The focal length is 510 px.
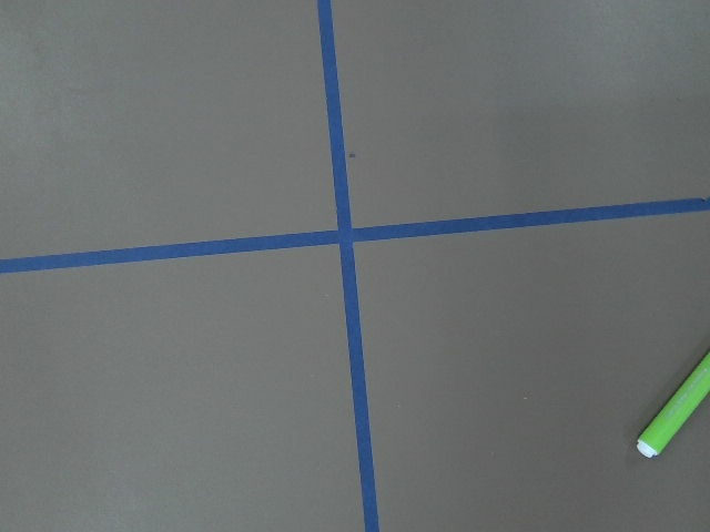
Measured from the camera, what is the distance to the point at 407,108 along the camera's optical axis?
382mm

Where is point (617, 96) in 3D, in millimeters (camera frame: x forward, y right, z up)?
(384, 196, 128)

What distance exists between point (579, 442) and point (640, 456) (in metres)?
0.05

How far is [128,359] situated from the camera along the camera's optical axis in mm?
374

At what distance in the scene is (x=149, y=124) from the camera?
0.38m

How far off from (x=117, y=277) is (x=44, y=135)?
0.389ft

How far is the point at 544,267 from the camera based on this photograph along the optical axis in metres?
0.38

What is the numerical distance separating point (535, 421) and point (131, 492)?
0.974 ft

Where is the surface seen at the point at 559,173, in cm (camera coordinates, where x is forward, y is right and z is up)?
(38.1, 15.2, 7.0)

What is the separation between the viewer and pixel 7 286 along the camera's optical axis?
375mm

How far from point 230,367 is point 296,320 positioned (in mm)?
59

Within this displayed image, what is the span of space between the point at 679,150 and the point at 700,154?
1.6 cm

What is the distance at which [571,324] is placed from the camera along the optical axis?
0.38 metres

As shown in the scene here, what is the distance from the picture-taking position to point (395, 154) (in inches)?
14.99

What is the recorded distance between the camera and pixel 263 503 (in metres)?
0.37

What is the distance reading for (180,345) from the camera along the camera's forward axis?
1.229ft

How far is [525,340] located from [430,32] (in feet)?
0.79

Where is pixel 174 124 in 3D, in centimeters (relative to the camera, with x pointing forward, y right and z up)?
(38.0, -13.3, 10.6)
